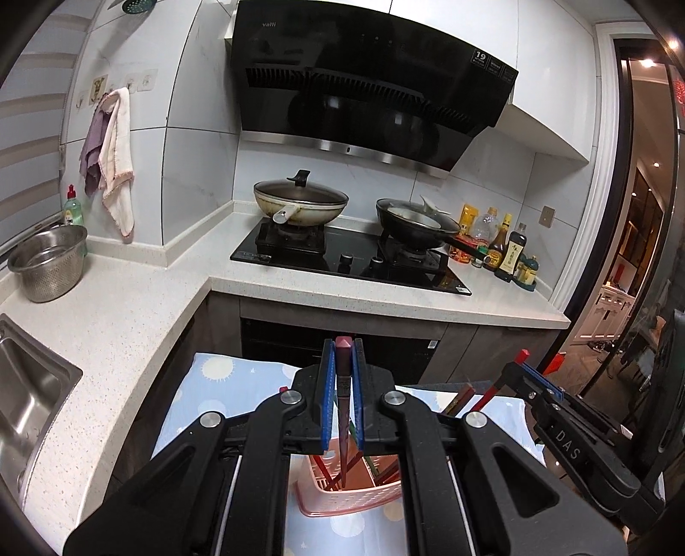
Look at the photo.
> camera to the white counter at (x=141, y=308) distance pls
About 42 cm.
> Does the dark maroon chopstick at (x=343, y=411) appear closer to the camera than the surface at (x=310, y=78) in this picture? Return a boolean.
True
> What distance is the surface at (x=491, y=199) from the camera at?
About 115 cm.
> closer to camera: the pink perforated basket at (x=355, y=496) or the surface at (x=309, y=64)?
The pink perforated basket at (x=355, y=496).
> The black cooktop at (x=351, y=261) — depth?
About 78 cm.
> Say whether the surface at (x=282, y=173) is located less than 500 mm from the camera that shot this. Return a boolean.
False
